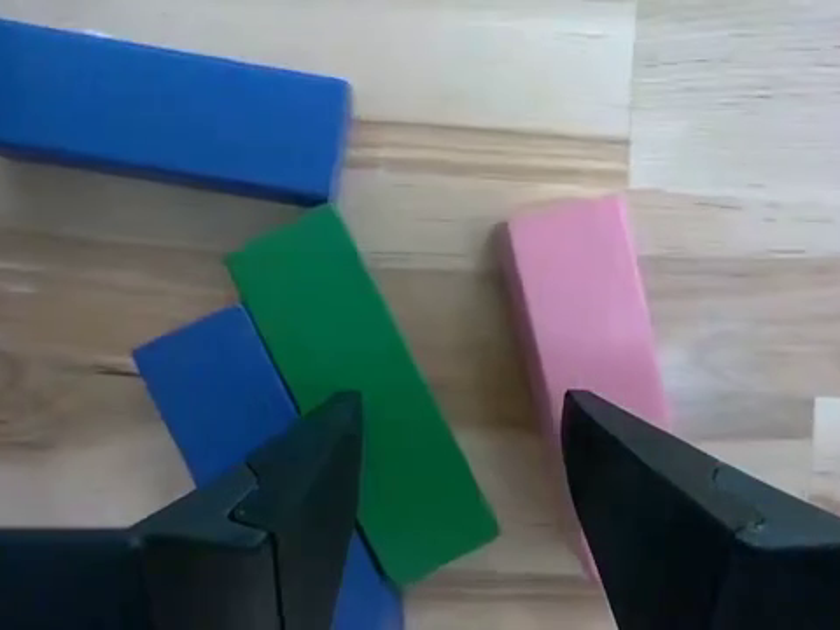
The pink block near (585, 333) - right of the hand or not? yes
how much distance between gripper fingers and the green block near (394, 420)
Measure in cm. 1.4 centimeters
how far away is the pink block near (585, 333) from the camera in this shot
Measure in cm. 11.4 centimeters
